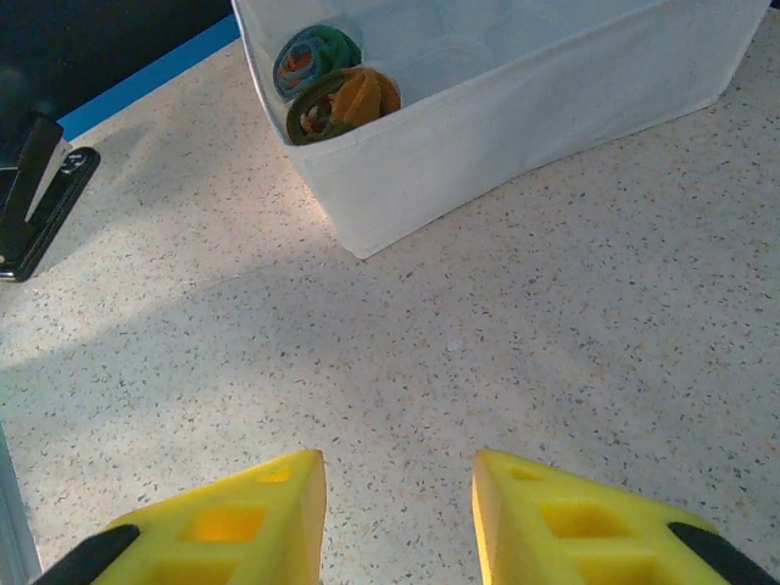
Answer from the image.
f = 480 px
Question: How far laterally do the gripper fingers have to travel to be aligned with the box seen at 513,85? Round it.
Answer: Approximately 7 centimeters right.

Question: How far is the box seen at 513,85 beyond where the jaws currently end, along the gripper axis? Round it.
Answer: Close to 25 centimeters.

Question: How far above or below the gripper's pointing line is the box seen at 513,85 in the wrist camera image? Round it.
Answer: Around 6 centimeters up, I think.

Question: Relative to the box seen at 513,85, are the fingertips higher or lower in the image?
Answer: The fingertips are lower in the image.

